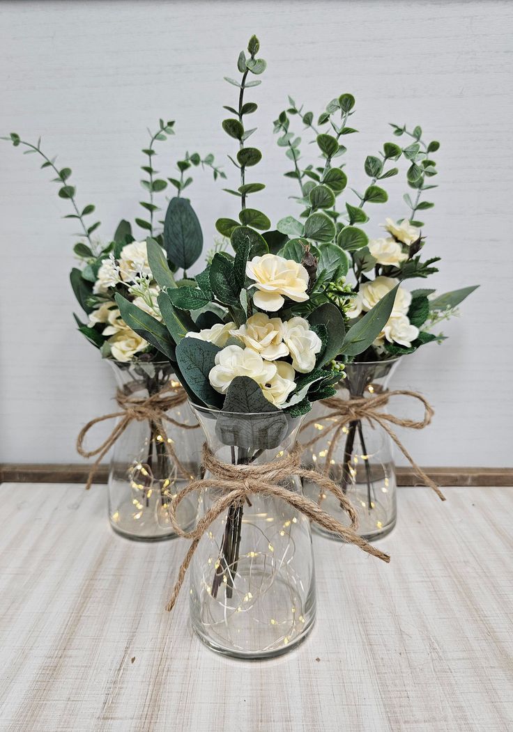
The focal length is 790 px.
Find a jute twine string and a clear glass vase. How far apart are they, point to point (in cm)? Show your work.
Jute twine string: at (263, 485), depth ≈ 52.8 cm
Clear glass vase: at (253, 547), depth ≈ 57.2 cm
Gap across the image ≈ 5.2 cm
Depth gap = 57.2 − 52.8 = 4.4 cm
Straight-line distance = √(gap across the image² + depth gap²) = √(5.2² + 4.4²) = 6.8 cm
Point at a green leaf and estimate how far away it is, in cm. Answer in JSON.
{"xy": [182, 233], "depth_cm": 65.2}
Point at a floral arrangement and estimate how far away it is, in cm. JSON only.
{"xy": [256, 303], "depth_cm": 49.1}
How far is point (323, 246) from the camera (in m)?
0.544
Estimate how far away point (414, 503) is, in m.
0.763
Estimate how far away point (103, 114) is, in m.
0.723
